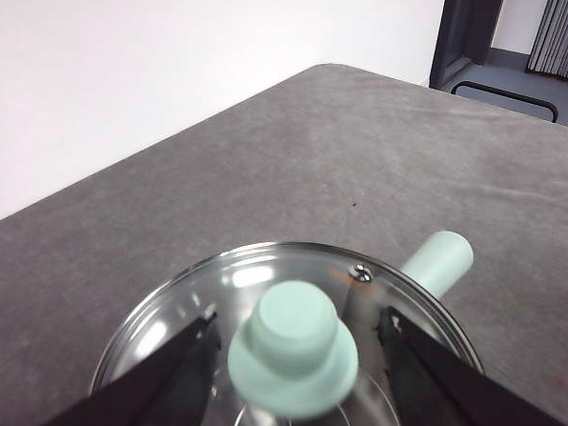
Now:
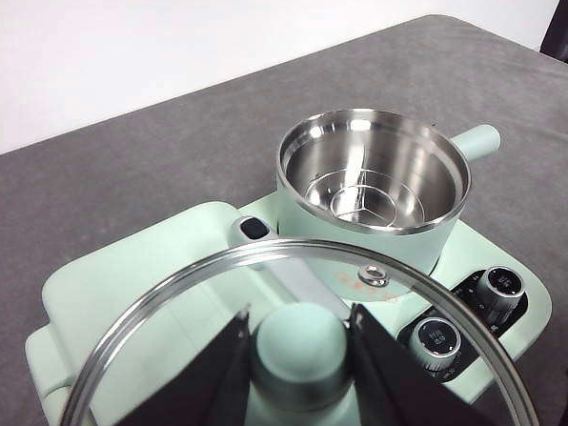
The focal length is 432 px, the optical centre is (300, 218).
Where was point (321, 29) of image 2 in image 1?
[191, 99]
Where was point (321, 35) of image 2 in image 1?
[193, 107]
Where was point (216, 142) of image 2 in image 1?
[48, 295]
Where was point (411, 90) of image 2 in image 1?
[316, 160]
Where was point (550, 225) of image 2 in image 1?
[540, 331]
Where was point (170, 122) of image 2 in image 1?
out of view
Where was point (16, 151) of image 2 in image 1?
out of view
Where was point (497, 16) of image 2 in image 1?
[385, 56]
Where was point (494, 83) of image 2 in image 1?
[408, 136]
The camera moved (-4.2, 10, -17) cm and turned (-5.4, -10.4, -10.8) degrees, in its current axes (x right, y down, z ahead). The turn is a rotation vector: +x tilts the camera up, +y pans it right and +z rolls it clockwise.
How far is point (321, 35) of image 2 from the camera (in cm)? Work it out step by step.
Match in image 1: (193, 107)
Lens distortion: small
Corrected for the turn = (193, 107) rotated by (5.4, 10.4, 10.8) degrees = (298, 55)
Parallax in x = 298 − 321 = -23 px
Pixels from centre = 298 − 300 = -2 px
Depth = (focal length × move right − pixels from centre × move ahead) ÷ parallax = (432 × (-4.2) − (-2) × (-17)) ÷ (-23) = (-1814.4 − 34) ÷ (-23) = -1848.4 ÷ (-23) = 80.4 cm
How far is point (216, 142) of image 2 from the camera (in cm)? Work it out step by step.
Match in image 1: (48, 295)
Lens distortion: small
Corrected for the turn = (48, 295) rotated by (5.4, 10.4, 10.8) degrees = (140, 212)
Parallax in x = 140 − 216 = -76 px
Pixels from centre = 140 − 300 = -160 px
Depth = (focal length × move right − pixels from centre × move ahead) ÷ parallax = (432 × (-4.2) − (-160) × (-17)) ÷ (-76) = (-1814.4 − 2720) ÷ (-76) = -4534.4 ÷ (-76) = 59.7 cm
